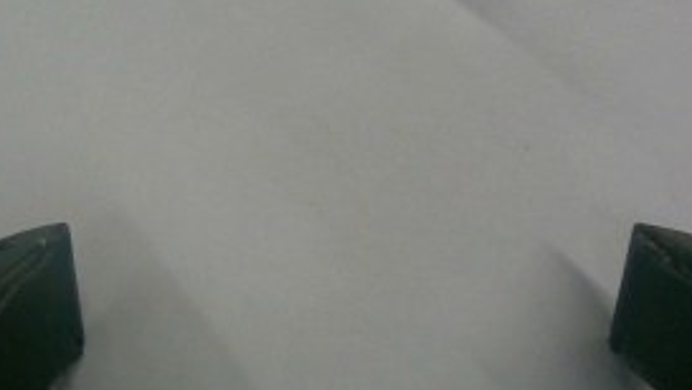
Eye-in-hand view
**What is the distance between the camera and the surface at (239, 183)?
A: 11.2 centimeters
B: 21.1 centimeters**
A

**Need the closer of the surface at (447, 105) and the surface at (79, 376) to the camera.
A: the surface at (447, 105)
B: the surface at (79, 376)**
B

**How far is the surface at (642, 208) from where the picture was taken?
A: 11.7 centimeters
B: 19.0 centimeters**
A

**Relative to the camera, is the surface at (675, 100) nearer than the surface at (183, 289)?
A: Yes
B: No**
B

